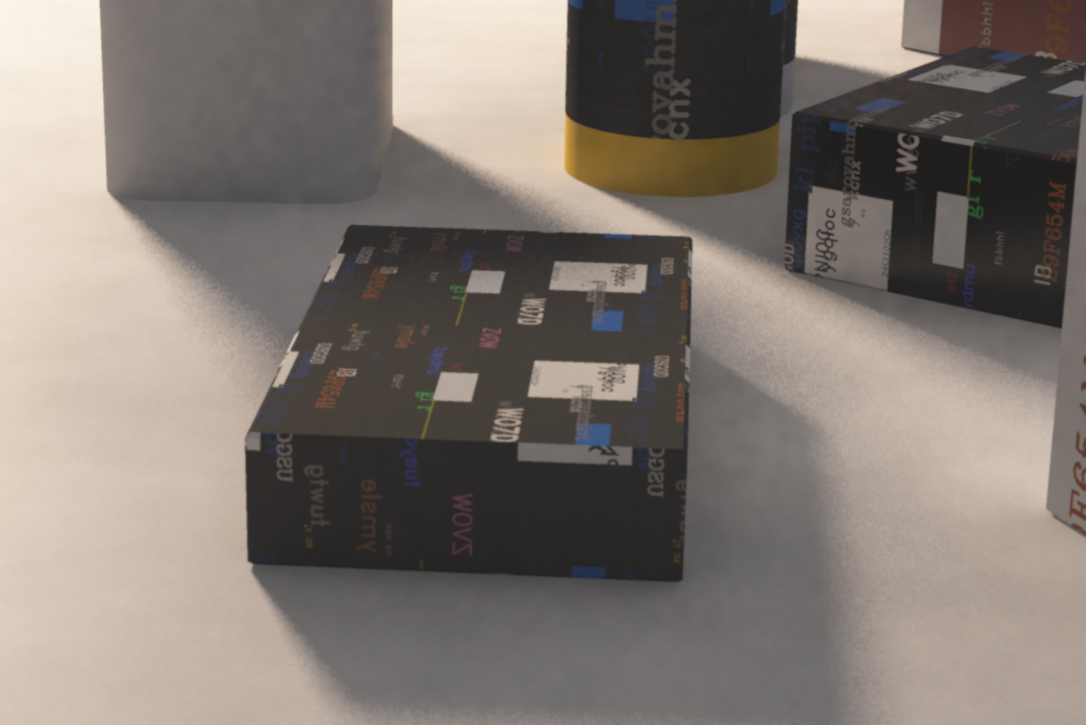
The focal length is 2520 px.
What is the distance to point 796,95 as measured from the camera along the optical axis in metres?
0.751

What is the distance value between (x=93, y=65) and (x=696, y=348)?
30.8cm

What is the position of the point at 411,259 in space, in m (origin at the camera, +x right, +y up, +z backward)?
(-0.026, 0.021, -0.506)

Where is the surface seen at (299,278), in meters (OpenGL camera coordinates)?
(-0.055, 0.019, -0.571)

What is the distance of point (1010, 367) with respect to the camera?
0.522m

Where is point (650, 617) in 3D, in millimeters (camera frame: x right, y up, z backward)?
(17, -41, -404)

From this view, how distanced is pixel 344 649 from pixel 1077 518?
134 mm

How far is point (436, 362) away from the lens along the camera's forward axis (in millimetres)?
447

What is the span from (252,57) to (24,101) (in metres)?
0.134

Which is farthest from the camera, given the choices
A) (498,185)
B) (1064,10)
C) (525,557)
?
(1064,10)

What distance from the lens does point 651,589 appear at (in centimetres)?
41.4

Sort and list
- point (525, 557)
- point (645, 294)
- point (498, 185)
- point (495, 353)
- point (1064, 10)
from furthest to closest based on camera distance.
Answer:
point (1064, 10) → point (498, 185) → point (645, 294) → point (495, 353) → point (525, 557)

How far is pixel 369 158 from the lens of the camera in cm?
63.3

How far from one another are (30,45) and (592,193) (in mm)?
240

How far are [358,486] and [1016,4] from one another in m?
0.429

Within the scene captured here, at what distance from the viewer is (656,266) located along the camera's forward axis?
504 millimetres

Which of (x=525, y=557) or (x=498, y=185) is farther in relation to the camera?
(x=498, y=185)

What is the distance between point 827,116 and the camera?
566 mm

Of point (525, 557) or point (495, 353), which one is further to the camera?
point (495, 353)

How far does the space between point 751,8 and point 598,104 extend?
46mm

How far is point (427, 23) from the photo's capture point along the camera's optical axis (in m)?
0.841

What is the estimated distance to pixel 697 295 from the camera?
56.5cm
